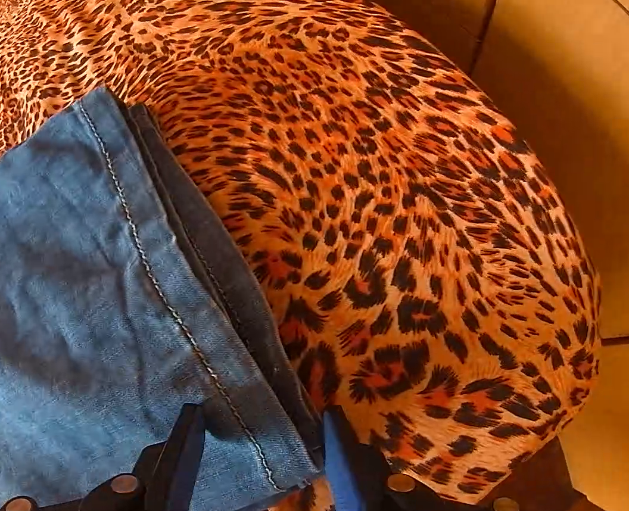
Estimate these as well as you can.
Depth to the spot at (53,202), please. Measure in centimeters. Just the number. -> 14.5
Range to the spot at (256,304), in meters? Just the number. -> 0.140
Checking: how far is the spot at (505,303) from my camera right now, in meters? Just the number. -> 0.138
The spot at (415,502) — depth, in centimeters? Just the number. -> 6.6
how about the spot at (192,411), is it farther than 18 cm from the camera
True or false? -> false
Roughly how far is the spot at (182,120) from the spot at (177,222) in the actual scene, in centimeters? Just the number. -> 7.0
